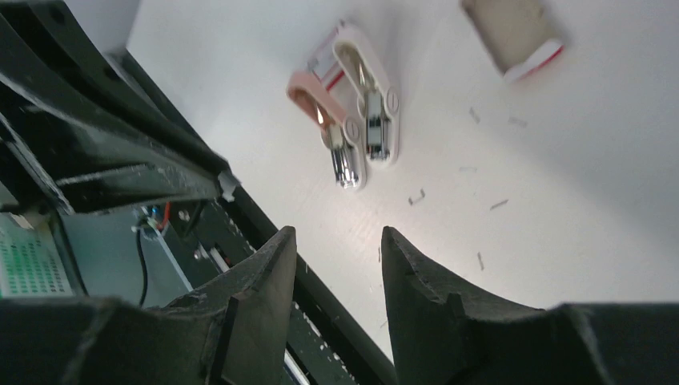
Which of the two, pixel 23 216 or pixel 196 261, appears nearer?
pixel 23 216

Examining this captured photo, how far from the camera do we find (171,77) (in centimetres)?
48.8

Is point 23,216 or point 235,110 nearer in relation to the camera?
point 23,216

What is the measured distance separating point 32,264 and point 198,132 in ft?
1.618

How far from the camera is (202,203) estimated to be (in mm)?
430

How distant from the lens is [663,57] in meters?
0.194

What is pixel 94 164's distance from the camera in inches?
7.03

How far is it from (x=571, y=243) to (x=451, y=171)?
0.091 meters

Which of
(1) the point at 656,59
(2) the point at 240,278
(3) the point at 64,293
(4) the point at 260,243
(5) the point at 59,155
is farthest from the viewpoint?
(3) the point at 64,293

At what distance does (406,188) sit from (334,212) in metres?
0.076

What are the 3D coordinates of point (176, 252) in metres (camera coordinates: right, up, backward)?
(-0.226, -0.081, -0.466)

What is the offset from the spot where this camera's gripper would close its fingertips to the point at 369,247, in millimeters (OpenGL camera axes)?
(25, -31, -153)

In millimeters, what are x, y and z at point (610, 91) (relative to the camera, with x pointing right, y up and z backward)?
(163, 62, -207)

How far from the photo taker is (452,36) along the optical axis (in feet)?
0.861

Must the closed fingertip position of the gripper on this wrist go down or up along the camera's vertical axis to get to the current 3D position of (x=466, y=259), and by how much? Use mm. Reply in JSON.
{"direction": "down", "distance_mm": 32}

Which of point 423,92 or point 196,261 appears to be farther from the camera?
point 196,261

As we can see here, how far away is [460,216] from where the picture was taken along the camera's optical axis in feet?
0.847

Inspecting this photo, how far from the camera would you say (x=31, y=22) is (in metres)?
0.161

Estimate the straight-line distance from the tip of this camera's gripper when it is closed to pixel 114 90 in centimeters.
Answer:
13.9

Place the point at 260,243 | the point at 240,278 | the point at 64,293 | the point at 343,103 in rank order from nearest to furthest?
the point at 240,278 < the point at 343,103 < the point at 260,243 < the point at 64,293

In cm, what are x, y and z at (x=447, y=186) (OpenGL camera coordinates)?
(8.1, 0.5, -26.4)

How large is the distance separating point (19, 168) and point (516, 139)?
29.2cm

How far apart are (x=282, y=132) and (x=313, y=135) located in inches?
1.68

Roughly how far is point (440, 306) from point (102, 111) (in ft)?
0.592

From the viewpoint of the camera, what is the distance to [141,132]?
0.174 metres

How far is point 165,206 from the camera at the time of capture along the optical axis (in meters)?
0.468

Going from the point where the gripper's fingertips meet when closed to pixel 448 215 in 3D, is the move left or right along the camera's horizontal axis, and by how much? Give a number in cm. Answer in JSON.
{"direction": "right", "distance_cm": 8.3}
